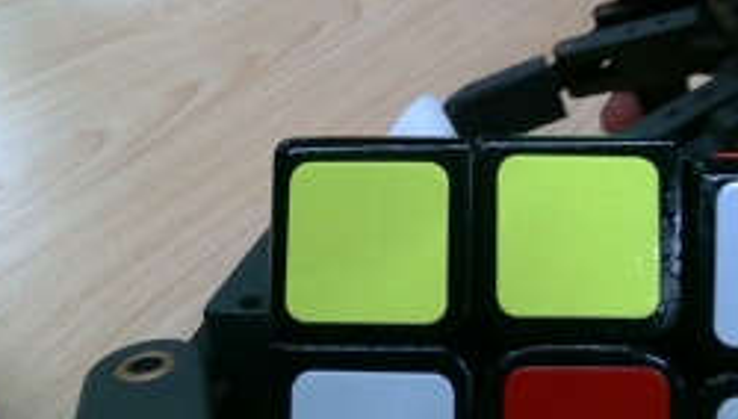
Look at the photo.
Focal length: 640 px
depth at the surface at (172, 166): 273 mm
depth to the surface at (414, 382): 68 mm
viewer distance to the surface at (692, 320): 63 mm
